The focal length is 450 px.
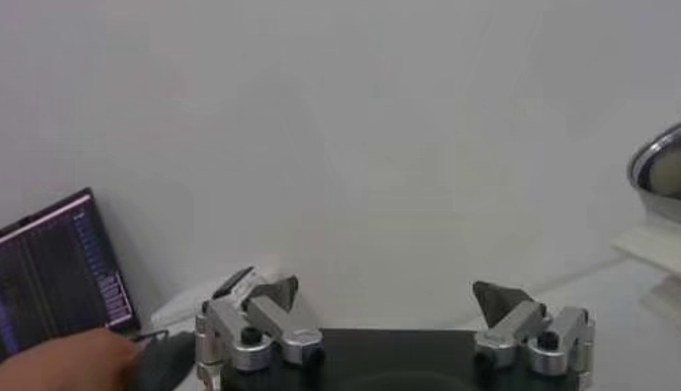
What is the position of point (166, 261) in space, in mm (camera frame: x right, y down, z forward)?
(-295, 112, 788)

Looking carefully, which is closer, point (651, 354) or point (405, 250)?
point (651, 354)

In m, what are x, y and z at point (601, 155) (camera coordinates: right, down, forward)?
(0.386, -0.060, 0.638)

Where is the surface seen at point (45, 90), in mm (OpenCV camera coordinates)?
(-478, -171, 751)

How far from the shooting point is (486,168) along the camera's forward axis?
2.188 feet

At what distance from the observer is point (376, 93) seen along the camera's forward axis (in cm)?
66.7

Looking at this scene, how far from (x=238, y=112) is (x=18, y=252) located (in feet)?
1.475

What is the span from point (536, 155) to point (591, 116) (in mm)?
94

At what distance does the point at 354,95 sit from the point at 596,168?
378mm

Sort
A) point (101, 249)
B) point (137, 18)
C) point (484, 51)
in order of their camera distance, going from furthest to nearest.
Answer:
point (101, 249), point (137, 18), point (484, 51)

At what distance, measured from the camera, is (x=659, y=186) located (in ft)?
1.354

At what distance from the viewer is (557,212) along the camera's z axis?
0.666m

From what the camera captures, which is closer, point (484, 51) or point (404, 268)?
point (484, 51)

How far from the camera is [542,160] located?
652mm

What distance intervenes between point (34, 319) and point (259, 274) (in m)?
0.400

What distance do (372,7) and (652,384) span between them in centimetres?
57.6

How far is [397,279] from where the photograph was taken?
72.8cm

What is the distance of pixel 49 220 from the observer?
0.772 m

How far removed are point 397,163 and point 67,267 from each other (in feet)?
1.872

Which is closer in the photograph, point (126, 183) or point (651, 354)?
point (651, 354)

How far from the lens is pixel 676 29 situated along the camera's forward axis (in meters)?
0.572

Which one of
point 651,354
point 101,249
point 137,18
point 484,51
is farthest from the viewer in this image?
point 101,249

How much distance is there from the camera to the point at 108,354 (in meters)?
0.500
